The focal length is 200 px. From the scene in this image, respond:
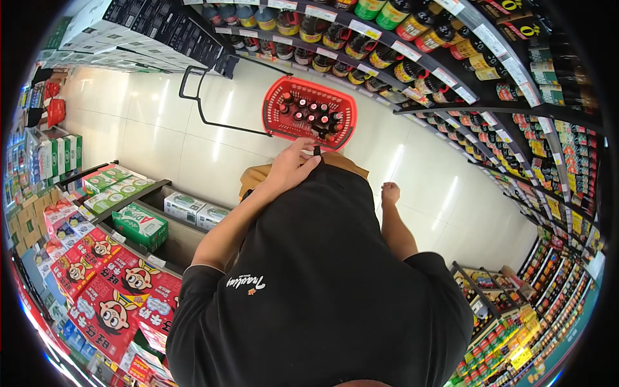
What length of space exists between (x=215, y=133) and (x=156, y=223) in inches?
27.82

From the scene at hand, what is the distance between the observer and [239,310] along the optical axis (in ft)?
0.62

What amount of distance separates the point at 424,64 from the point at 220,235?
2.419ft

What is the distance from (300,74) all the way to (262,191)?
1028 mm

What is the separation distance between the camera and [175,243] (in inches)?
34.95

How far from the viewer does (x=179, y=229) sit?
898 millimetres

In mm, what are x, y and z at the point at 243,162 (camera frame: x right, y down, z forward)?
(-444, -226, 1309)

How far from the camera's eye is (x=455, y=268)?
1527mm

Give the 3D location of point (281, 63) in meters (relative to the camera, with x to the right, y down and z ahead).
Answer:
(-0.159, -0.782, 0.994)

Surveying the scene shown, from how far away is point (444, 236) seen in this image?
1.51 metres

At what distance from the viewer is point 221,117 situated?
1231mm

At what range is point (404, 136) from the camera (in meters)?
1.30

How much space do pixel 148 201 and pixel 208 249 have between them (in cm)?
109.1

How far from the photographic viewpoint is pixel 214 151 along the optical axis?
1.25 meters

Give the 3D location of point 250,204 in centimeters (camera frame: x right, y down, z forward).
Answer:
(-11.5, 1.8, 38.6)

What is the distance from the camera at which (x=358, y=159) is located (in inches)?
49.39

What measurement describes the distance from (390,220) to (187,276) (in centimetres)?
52.1

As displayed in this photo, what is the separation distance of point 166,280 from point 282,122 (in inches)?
41.36
